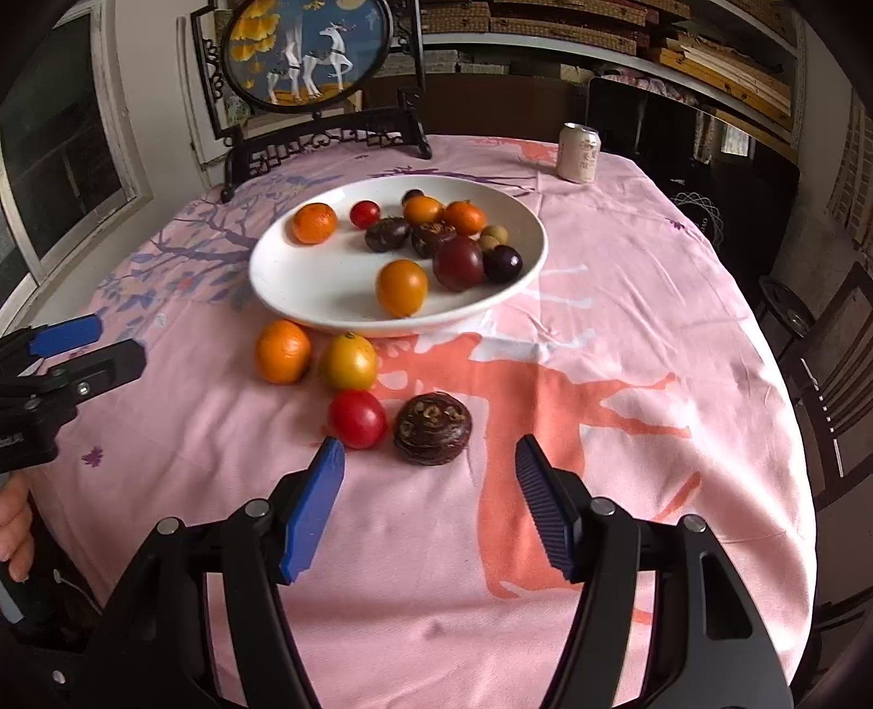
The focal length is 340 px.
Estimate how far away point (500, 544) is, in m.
0.141
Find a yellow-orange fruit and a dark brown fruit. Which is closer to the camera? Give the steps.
Yellow-orange fruit: at (350, 361), depth: about 18.3 cm
Dark brown fruit: at (432, 428), depth: about 16.2 cm
Depths: 16.2 < 18.3
Closer to the camera: dark brown fruit
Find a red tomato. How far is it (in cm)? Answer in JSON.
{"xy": [358, 419], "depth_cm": 16.7}
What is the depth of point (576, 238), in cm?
31.0
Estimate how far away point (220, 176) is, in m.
1.208
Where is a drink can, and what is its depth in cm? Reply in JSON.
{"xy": [580, 151], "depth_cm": 39.3}
